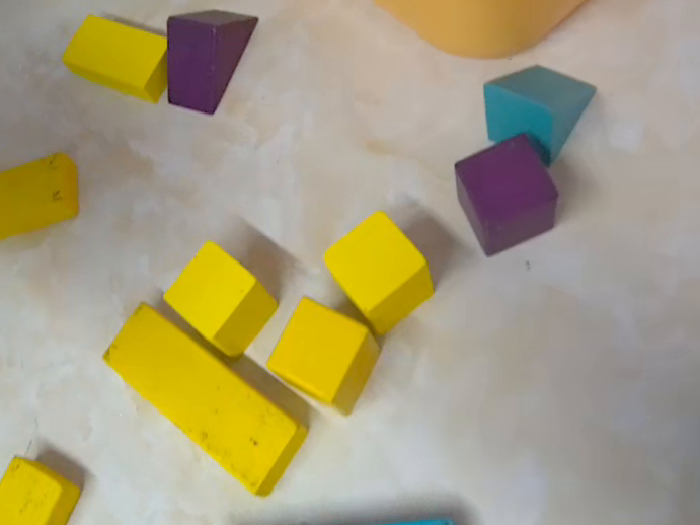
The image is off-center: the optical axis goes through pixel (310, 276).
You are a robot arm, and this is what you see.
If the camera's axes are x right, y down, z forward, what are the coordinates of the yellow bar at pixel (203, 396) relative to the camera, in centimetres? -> (-3.8, 5.4, 27.6)
